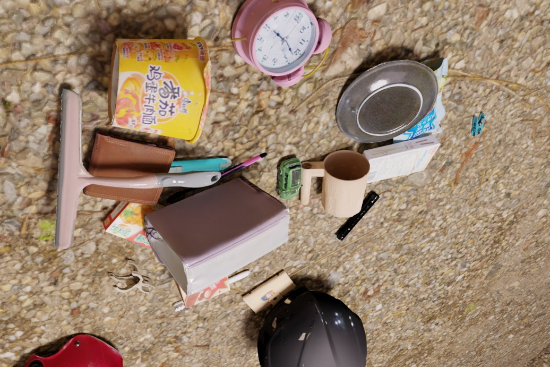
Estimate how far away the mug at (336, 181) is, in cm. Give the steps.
Endpoints: (301, 182), (367, 182)
Physical size ≈ 12.5 cm
Size in the image = 367 - 301 = 66 px
Focal length ≈ 490 px
Depth = focal length * physical size / size in the image = 490 * 12.5 / 66 = 92.8 cm
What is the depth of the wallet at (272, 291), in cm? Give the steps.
Endpoints: (248, 306), (290, 277)
Physical size ≈ 11.7 cm
Size in the image = sqrt((290 - 248)^2 + (306 - 277)^2) = 51 px
Depth = focal length * physical size / size in the image = 490 * 11.7 / 51 = 112.4 cm
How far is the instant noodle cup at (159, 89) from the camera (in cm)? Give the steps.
Endpoints: (160, 39), (161, 135)
Physical size ≈ 12.4 cm
Size in the image = sqrt((161 - 160)^2 + (135 - 39)^2) = 96 px
Depth = focal length * physical size / size in the image = 490 * 12.4 / 96 = 63.3 cm
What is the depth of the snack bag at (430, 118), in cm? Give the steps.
Endpoints: (443, 57), (413, 138)
Physical size ≈ 16.1 cm
Size in the image = sqrt((443 - 413)^2 + (138 - 57)^2) = 86 px
Depth = focal length * physical size / size in the image = 490 * 16.1 / 86 = 91.7 cm
